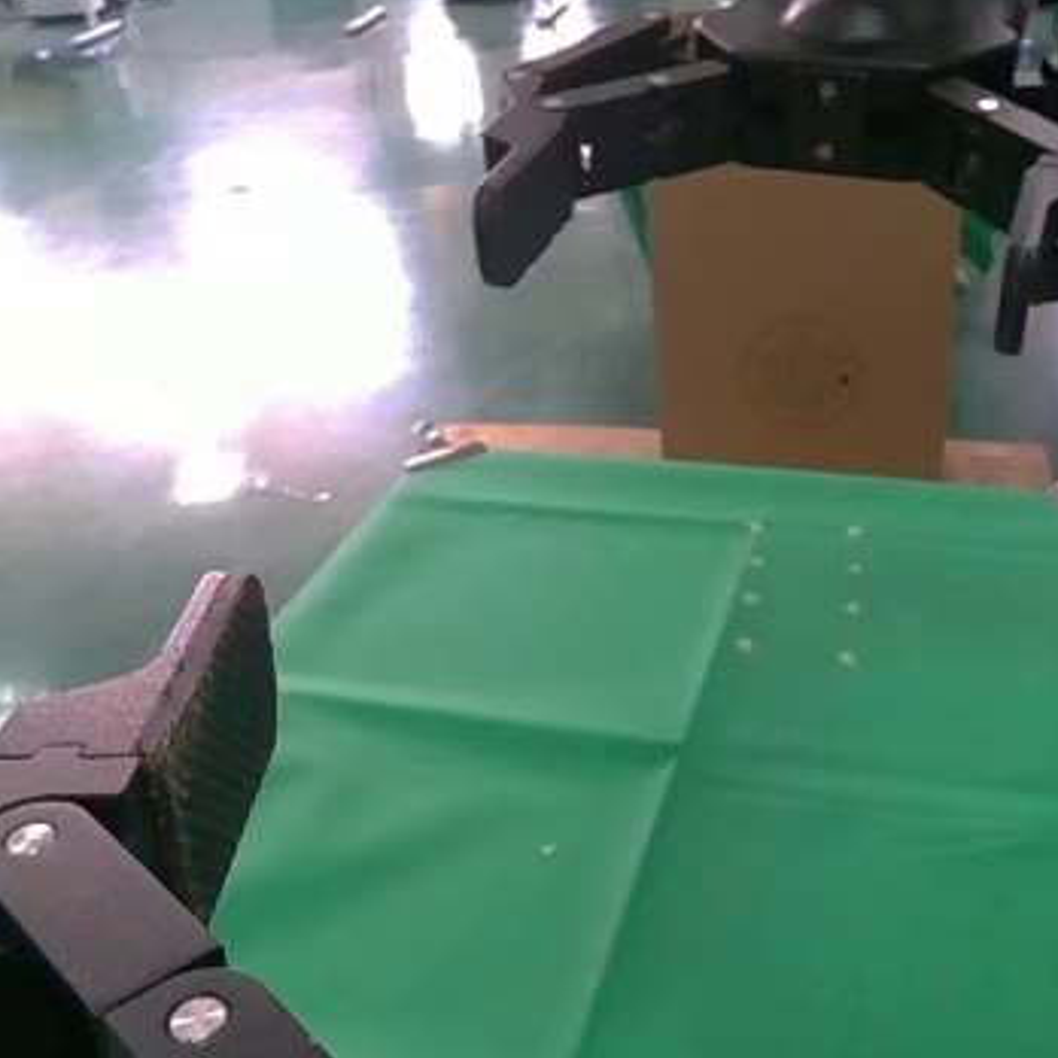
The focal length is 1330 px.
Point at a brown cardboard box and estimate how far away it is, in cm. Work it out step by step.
Location: (798, 259)
Endpoints: (655, 309), (952, 331)
Size in pixels = √((952 − 655)² + (331 − 309)²) = 298 px
Actual size ≈ 39.6 cm
Depth = focal length × actual size ÷ size in pixels = 1330 × 39.6 ÷ 298 = 176.7 cm
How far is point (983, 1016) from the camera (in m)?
0.670
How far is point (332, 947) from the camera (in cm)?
70.4
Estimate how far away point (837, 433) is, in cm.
184.8
